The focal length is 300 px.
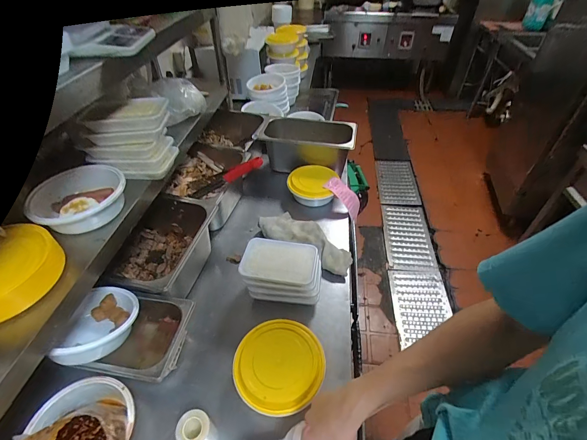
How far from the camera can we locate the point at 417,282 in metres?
1.78

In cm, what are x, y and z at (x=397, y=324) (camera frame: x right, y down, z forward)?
(54.2, 54.4, 157.8)

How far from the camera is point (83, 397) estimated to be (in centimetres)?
56.8

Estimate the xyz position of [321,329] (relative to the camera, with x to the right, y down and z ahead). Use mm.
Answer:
(65, 254, 705)

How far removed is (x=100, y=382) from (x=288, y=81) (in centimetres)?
114.2

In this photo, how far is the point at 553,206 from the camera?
1789 millimetres

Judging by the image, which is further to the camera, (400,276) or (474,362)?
(400,276)

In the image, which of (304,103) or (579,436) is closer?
(579,436)

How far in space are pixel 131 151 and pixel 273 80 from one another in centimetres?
73.4

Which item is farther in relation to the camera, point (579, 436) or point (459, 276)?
point (459, 276)

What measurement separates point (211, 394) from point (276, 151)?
2.364ft

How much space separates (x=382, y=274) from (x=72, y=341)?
1561 millimetres

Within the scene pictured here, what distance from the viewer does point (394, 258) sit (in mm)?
1932

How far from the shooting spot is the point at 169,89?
0.80 meters

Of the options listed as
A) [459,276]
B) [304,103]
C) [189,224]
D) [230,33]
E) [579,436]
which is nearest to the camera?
[579,436]

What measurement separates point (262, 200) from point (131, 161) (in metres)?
0.42

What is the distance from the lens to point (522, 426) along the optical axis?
0.907ft

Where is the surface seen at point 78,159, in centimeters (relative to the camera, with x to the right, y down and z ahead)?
(-45.3, -12.7, 64.1)

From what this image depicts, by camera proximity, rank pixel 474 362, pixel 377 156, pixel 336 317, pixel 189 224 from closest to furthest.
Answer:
pixel 474 362 < pixel 336 317 < pixel 189 224 < pixel 377 156

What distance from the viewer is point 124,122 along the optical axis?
1.918 feet

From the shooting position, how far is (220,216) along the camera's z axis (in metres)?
0.89

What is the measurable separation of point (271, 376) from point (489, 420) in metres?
0.34

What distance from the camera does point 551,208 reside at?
1.78 m
